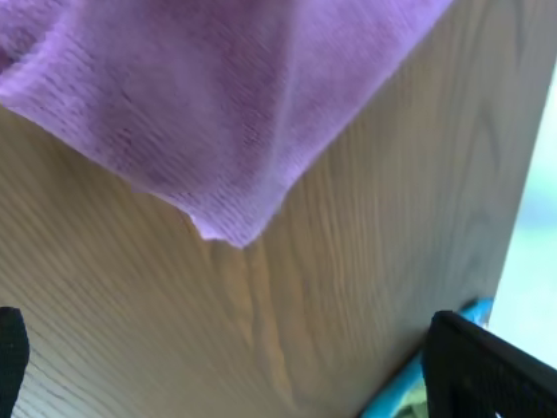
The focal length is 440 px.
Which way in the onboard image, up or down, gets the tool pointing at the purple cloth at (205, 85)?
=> The answer is up.
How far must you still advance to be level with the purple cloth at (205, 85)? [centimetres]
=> About 8.5 cm.
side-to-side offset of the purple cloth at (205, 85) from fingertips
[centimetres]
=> 0.5 cm left or so.
